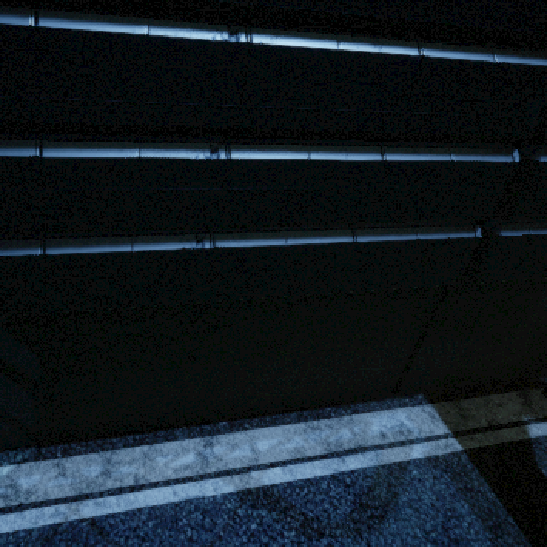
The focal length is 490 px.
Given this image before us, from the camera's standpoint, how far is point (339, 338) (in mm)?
6466

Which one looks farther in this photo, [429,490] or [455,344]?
[455,344]

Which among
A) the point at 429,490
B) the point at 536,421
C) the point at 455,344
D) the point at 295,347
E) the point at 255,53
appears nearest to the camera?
the point at 255,53

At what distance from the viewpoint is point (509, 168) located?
524 cm

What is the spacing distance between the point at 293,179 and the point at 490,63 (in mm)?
1936

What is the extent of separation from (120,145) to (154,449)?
4065 mm

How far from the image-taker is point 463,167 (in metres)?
5.00

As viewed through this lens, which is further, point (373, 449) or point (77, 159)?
point (373, 449)

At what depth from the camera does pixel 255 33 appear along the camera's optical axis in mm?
3435

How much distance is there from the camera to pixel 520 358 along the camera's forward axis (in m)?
8.30

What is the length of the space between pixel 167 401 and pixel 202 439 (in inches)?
30.3

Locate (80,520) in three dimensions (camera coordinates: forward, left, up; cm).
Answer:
(544, 207, -257)

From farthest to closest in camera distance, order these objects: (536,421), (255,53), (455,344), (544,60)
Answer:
(536,421)
(455,344)
(544,60)
(255,53)

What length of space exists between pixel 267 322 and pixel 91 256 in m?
2.35

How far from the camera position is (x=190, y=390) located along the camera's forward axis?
241 inches

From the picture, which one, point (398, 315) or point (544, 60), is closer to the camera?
point (544, 60)

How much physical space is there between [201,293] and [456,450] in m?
4.49

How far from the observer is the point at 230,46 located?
3.38 m

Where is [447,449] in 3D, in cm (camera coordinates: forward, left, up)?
(739, -221, -222)

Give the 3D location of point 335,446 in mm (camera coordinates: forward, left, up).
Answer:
(6966, -719, -2143)

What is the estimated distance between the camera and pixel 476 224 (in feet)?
19.0

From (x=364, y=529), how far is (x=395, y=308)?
96.9 inches

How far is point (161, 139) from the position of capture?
3.81 meters
